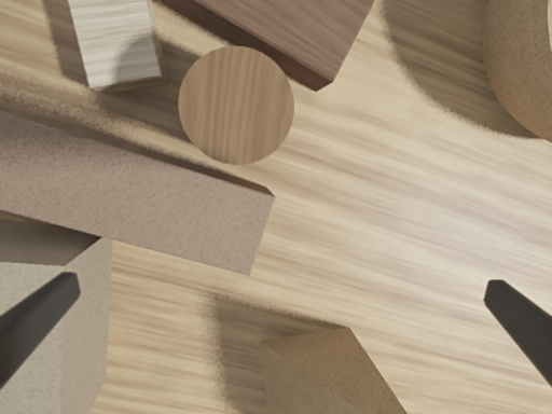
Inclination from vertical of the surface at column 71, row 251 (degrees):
0
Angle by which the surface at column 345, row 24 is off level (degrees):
0
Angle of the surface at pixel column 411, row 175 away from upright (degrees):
90
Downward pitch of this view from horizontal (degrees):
77
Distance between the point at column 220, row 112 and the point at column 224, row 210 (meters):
0.048
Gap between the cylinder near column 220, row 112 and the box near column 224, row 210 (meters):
0.009
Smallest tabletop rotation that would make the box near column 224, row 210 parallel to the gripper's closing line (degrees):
18
